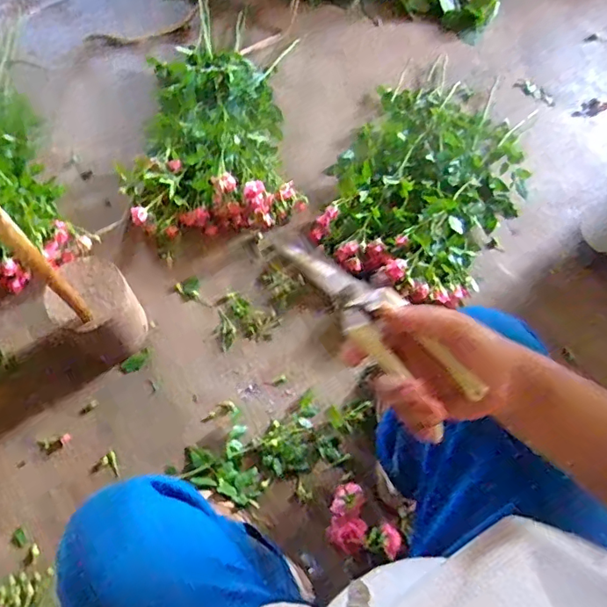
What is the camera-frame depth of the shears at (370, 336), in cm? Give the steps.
Edge pixels: (275, 246), (486, 393)
True size across the line of sight ≈ 18.9 cm
Size in pixels = √((486 - 275)² + (393 - 246)²) = 257 px
Focal length ≈ 520 px
Distance from the camera = focal length · true size / size in pixels = 520 · 18.9 / 257 = 38.2 cm
